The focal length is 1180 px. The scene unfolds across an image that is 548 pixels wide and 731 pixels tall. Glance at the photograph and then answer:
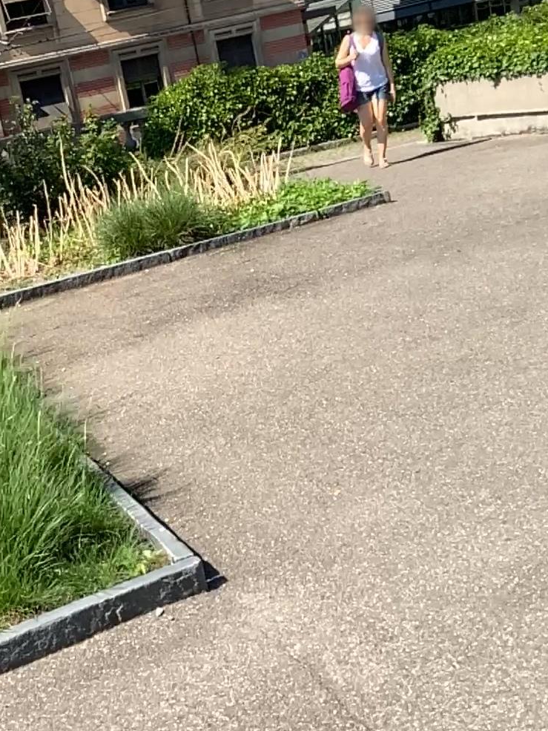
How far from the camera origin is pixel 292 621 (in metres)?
3.08

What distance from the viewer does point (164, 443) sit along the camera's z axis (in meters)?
4.48

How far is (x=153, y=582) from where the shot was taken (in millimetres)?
3335

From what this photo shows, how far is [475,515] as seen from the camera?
346cm

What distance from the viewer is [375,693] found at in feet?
8.76

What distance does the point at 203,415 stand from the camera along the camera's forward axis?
15.5ft

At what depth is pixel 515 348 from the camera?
490 centimetres

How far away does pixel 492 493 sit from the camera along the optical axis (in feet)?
11.8
